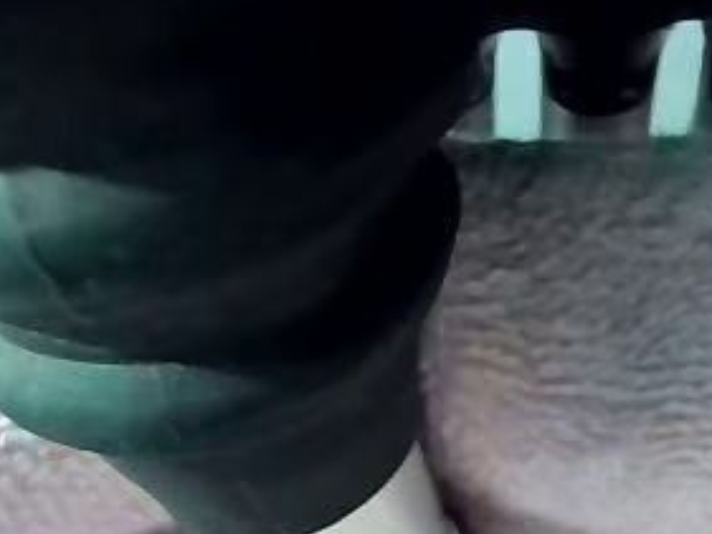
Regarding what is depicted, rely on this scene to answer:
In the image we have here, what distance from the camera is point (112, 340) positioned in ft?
0.22

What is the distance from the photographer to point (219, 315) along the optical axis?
0.220 feet

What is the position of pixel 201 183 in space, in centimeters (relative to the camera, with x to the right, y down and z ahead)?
(-1.1, -0.6, 6.1)

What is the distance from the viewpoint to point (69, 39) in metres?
0.05

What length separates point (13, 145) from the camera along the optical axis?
5.6cm

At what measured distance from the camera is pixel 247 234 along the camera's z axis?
6.3cm

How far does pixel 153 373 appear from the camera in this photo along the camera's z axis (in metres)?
0.07

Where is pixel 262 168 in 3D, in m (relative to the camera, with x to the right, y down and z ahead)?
(-0.007, -0.007, 0.060)

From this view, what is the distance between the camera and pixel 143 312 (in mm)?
66

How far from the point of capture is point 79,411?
0.07 meters

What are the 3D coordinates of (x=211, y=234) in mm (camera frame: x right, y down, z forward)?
(-11, -2, 63)

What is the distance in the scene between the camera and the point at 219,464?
0.228 ft
